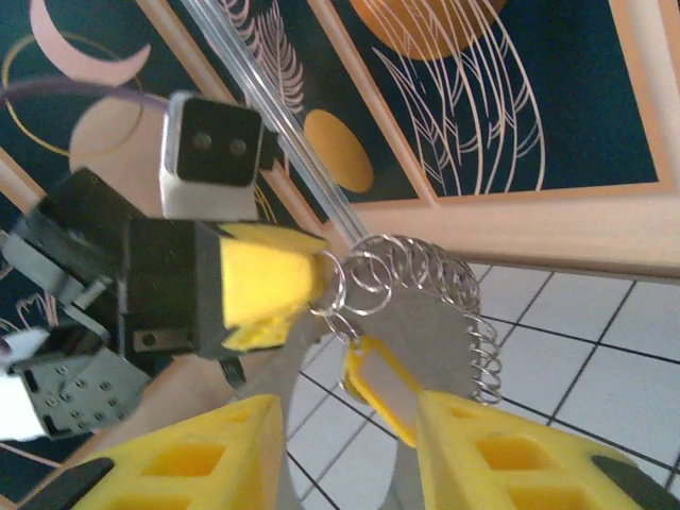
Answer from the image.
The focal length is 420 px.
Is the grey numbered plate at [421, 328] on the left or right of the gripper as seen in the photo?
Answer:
Right
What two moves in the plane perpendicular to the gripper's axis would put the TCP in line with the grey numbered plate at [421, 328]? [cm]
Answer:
2.9 centimetres to the right, 2.5 centimetres down
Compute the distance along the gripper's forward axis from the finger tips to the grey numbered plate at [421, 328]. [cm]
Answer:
6.6 centimetres
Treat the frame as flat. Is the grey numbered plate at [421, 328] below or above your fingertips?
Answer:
Above
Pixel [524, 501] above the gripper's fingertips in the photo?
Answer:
No
